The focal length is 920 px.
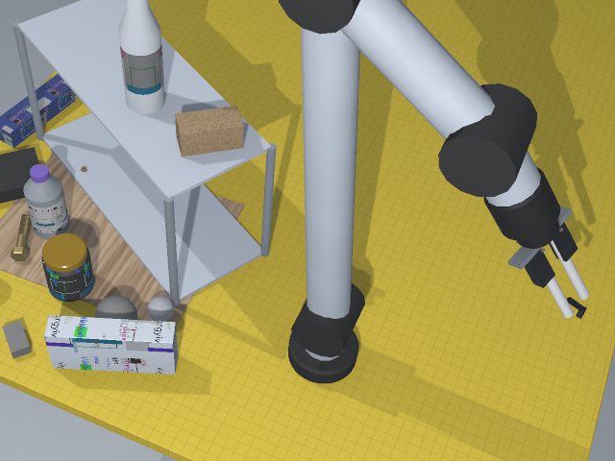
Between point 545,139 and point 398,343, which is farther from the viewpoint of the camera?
point 545,139

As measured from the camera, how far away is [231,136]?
4.407 ft

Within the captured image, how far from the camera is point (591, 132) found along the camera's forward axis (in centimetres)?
183.8

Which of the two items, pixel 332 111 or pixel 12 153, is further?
pixel 12 153

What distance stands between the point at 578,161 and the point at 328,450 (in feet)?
2.60

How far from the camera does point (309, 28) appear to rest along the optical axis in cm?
93.6

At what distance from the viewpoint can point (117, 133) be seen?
1.37 metres

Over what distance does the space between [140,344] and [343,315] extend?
0.994 feet

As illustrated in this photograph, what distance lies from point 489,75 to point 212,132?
2.662ft

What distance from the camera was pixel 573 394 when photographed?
1454 mm

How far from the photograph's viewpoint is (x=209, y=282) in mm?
1528

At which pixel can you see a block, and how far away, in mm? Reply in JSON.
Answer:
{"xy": [16, 339], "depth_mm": 1418}

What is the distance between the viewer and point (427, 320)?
1.52 m

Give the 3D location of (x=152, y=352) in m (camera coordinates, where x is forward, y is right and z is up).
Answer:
(1.372, -0.233, -0.184)

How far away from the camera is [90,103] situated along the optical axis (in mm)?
1406

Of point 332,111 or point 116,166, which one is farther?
point 116,166

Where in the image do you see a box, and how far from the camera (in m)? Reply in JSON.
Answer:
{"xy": [9, 174], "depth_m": 1.610}

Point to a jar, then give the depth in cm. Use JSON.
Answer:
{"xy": [67, 267], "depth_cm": 141.6}

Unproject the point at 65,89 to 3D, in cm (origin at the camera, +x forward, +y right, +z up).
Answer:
(174.6, -46.2, 26.9)

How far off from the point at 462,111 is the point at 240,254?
698 mm
